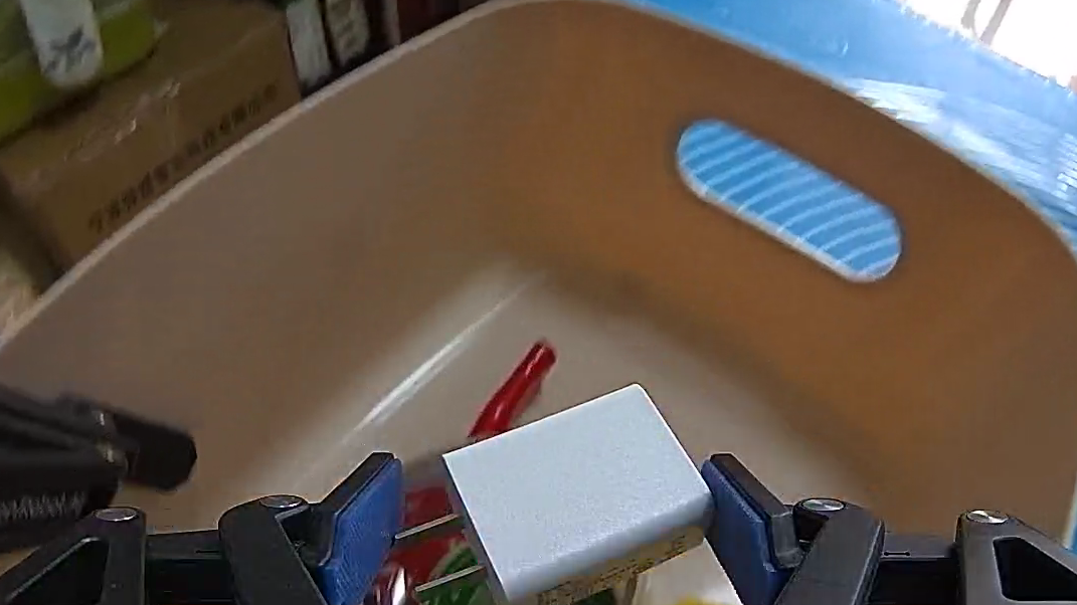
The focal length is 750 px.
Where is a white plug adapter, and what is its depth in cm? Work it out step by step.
Position in the image: (579, 497)
Edge pixels: (470, 545), (686, 452)
Size in the image = √((686 - 470)² + (545 - 452)²) = 235 px
Actual size ≈ 3.9 cm
Distance from the camera = focal length · actual size / size in the image = 750 · 3.9 / 235 = 12.4 cm
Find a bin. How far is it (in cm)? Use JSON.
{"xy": [1002, 216], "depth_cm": 18.4}
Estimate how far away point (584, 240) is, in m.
0.290
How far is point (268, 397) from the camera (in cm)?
22.5
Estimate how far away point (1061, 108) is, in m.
0.412
